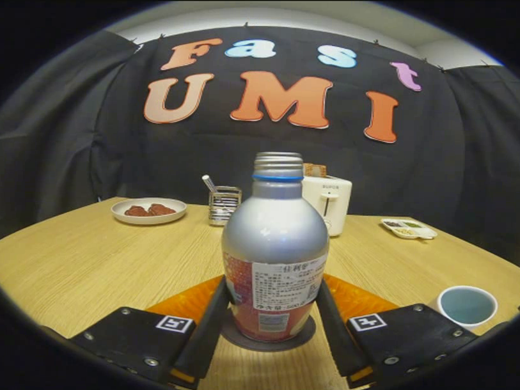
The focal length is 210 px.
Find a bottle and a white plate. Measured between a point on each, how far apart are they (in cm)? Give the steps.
Bottle: pixel (275, 234), depth ≈ 10.2 cm
White plate: pixel (423, 231), depth ≈ 48.8 cm
Gap in the image plane ≈ 47.0 cm
Depth gap = 48.8 - 10.2 = 38.6 cm
Total distance = √(gap in the image plane² + depth gap²) = √(47.0² + 38.6²) = 60.8 cm
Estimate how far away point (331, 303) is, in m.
0.103
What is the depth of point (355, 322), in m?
0.074
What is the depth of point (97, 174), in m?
0.737
